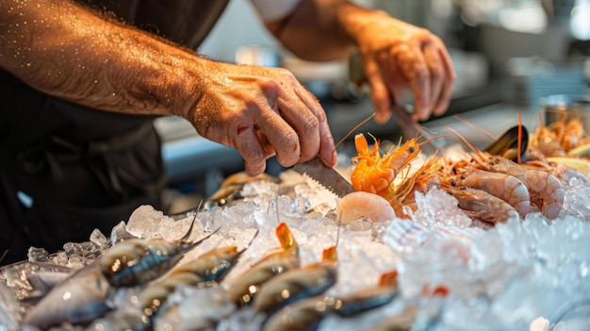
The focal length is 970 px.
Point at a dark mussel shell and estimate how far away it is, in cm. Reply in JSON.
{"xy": [510, 144], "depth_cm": 94.9}
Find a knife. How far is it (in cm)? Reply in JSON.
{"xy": [325, 176], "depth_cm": 86.9}
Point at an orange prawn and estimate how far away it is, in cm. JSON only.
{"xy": [379, 165], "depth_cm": 85.2}
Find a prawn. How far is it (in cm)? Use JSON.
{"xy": [530, 178], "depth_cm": 83.2}
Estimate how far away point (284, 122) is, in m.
0.814
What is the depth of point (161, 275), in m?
0.679
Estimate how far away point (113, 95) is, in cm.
86.7
